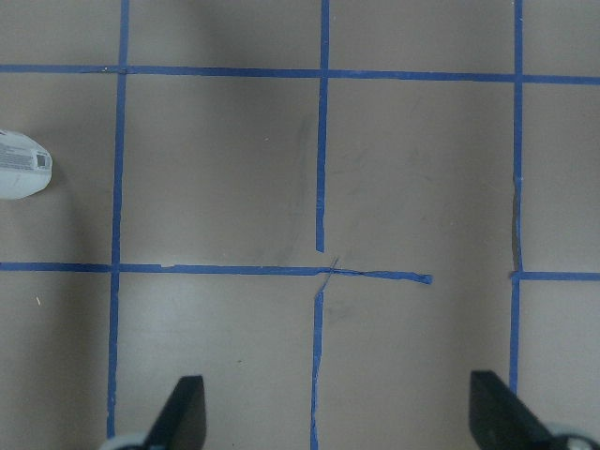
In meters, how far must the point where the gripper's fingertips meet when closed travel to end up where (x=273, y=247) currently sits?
0.36

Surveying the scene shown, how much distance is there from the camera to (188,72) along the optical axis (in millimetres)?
521

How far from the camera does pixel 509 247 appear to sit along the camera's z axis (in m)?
0.52

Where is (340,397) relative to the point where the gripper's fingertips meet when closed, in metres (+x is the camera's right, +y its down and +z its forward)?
(0.035, 0.148, 0.362)

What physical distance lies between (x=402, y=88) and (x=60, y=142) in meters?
0.41

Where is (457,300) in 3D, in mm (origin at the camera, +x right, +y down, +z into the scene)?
(189, 89, 524)

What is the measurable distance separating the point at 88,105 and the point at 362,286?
15.45 inches

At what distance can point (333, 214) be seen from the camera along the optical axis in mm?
522

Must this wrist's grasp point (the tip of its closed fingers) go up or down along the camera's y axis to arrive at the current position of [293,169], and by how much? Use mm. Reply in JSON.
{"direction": "up", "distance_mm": 127}

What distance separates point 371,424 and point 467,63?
45.0 cm

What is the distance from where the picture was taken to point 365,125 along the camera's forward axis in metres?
0.52

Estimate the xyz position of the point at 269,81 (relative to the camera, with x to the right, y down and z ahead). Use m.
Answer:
(-0.038, -0.174, 0.522)

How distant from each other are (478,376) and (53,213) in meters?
0.52

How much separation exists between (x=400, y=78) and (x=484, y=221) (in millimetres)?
200

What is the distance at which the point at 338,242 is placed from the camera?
52.2 centimetres

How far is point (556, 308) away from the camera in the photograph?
525 mm

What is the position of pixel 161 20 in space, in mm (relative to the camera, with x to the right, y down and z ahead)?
(-167, -247, 520)

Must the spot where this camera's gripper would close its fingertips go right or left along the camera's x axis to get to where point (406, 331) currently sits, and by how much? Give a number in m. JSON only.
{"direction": "right", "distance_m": 0.114}

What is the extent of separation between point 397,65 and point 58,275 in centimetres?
47.7

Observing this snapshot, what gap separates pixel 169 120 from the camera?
1.707ft

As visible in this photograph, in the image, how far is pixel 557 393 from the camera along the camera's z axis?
1.722 ft

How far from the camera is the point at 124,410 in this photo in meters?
0.52
